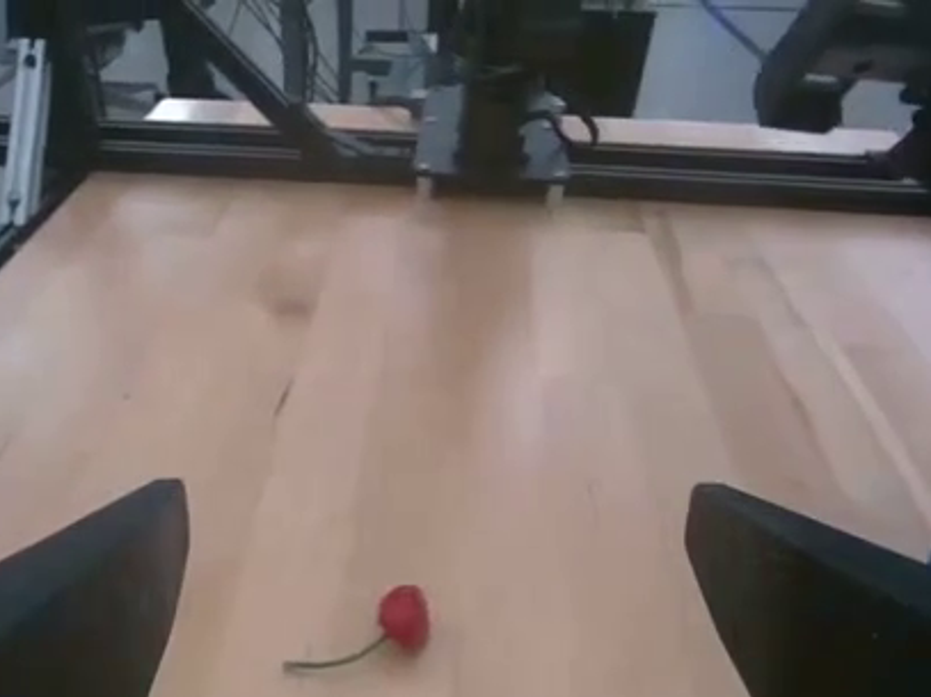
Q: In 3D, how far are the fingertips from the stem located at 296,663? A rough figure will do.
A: 0.21 metres, roughly.
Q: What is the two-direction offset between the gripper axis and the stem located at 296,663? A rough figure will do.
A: Move 0.04 metres to the left and 0.14 metres down.
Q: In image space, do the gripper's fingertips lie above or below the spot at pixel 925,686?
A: In the picture, the gripper's fingertips are above the spot at pixel 925,686.
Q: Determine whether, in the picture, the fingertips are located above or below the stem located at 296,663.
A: In the picture, the fingertips are above the stem located at 296,663.
